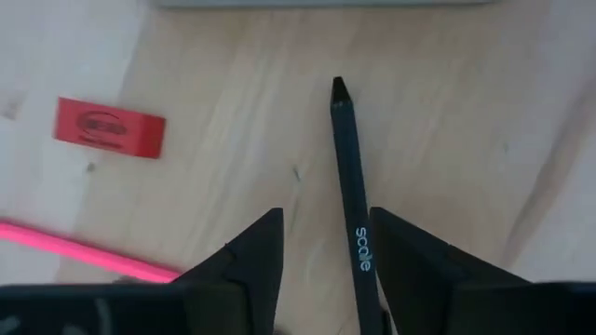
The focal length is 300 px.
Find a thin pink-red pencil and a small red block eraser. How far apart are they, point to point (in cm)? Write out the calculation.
Thin pink-red pencil: pixel (85, 250), depth: about 14.5 cm
Small red block eraser: pixel (110, 127), depth: about 13.9 cm
Offset across the image: about 6.1 cm
Depth offset = 14.5 - 13.9 = 0.6 cm
Total distance = sqrt(offset across the image^2 + depth offset^2) = sqrt(6.1^2 + 0.6^2) = 6.1 cm
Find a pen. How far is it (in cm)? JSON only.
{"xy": [353, 199], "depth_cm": 12.7}
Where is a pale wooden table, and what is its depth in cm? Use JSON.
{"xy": [447, 122], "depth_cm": 12.8}
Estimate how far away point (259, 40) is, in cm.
13.5
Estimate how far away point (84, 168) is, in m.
0.15
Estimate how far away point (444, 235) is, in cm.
13.0
